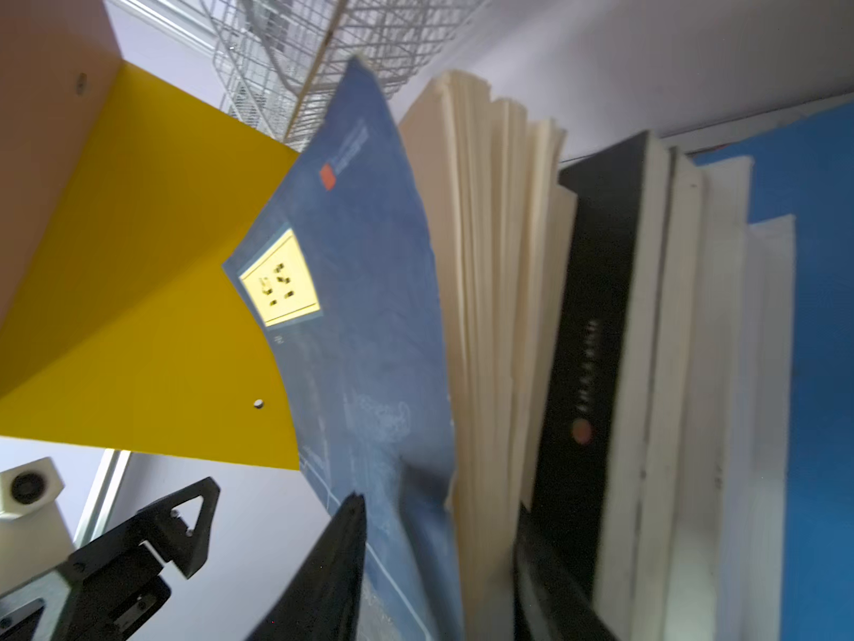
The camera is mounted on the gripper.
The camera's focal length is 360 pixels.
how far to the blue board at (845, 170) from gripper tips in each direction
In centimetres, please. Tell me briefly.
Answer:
Should be 14.5 cm right, 7.2 cm up and 6.7 cm forward.
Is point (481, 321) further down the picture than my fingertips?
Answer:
No.
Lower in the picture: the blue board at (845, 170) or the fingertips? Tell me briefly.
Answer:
In the picture, the fingertips appear lower than the blue board at (845, 170).
